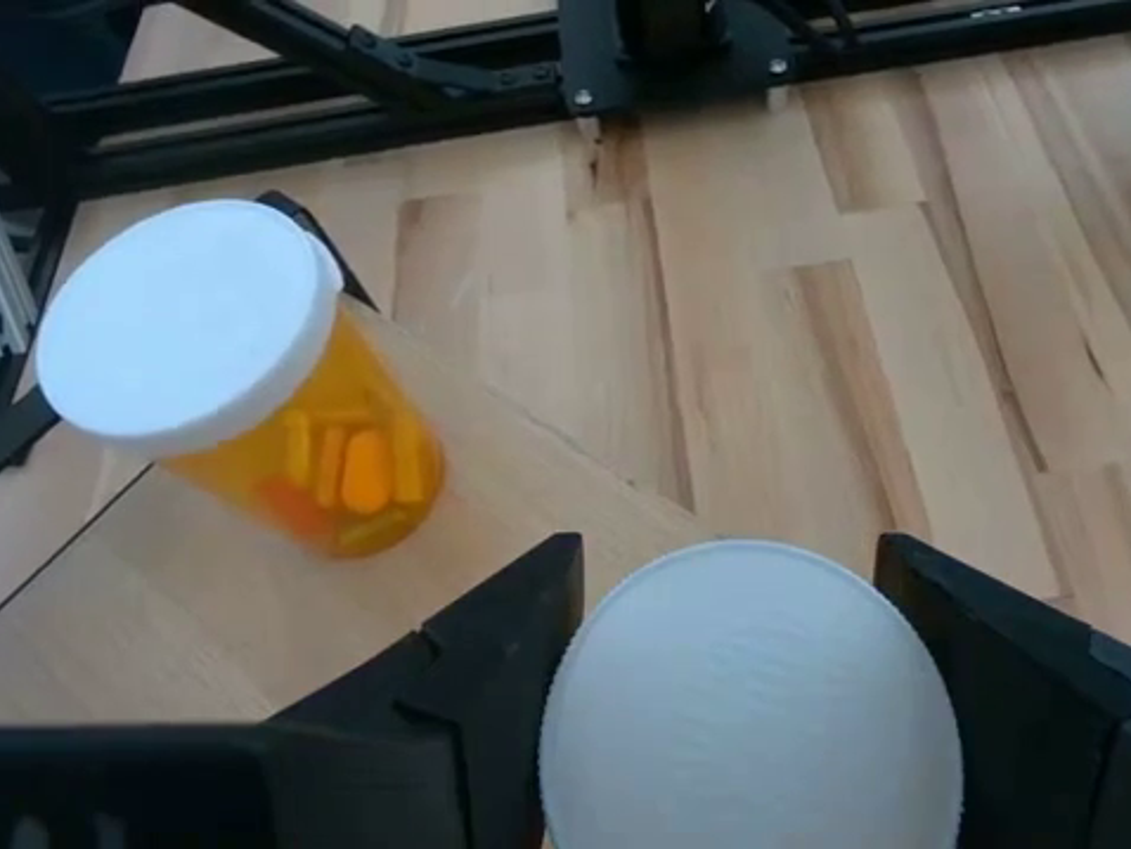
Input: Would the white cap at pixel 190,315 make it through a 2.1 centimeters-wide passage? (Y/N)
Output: N
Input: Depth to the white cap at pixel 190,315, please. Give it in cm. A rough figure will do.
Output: 12 centimeters
